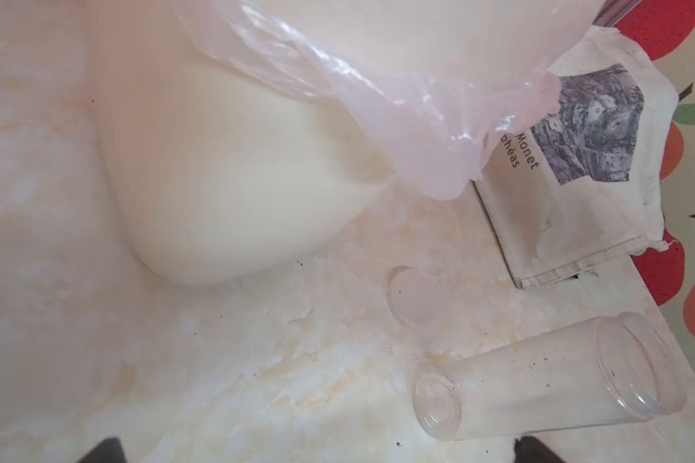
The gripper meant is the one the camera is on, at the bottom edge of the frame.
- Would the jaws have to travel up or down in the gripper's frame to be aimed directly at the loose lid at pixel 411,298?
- For pointing at the loose lid at pixel 411,298, the required vertical shift in the tool frame is down.
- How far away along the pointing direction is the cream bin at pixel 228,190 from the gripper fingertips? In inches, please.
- About 4.2 in, forward only.
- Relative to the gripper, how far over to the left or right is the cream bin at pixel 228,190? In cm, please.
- Maybe 4.3 cm to the left.
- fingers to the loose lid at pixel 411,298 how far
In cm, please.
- My estimate: 31.4 cm.
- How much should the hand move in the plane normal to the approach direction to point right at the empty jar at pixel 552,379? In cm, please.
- It's 14.2 cm to the right and 9.8 cm down in the gripper's frame.
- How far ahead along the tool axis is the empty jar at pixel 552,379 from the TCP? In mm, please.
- That'd be 116 mm.
